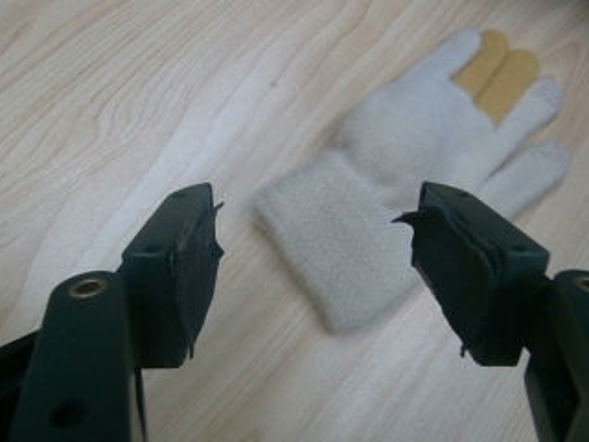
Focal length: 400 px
<question>Find the distance between the glove seen at <413, 146> and the camera. Use millimetres. Roughly is fine. Write numbers in words.</question>
<answer>One hundred eighty-seven millimetres.</answer>
<question>Which has more distance from the camera: the surface at <23, 299> or the surface at <584, 87>?</question>
<answer>The surface at <584, 87>.</answer>
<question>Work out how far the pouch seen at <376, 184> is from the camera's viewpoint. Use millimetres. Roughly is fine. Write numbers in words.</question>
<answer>No pouch in view.</answer>
